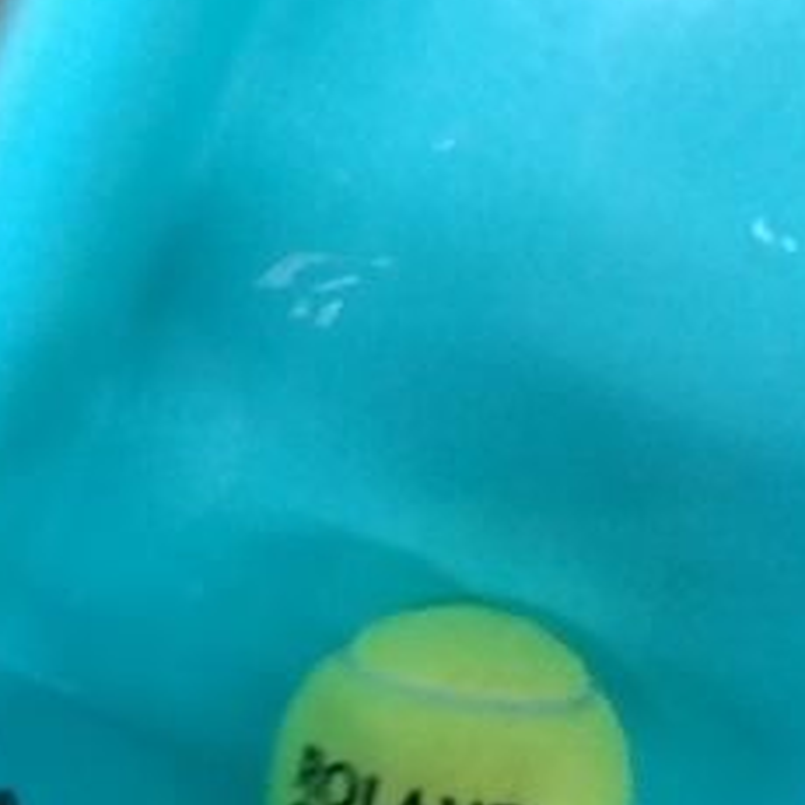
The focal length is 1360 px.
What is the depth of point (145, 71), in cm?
20.9
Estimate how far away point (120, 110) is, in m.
0.206
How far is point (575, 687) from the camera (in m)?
0.255
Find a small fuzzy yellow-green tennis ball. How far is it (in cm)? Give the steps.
Position in the image: (453, 789)
Endpoints: (271, 796), (631, 796)
Apparent size = 631 - 271 = 360 px
Real size ≈ 6.6 cm
Distance from the camera = focal length × real size / apparent size = 1360 × 6.6 / 360 = 24.9 cm
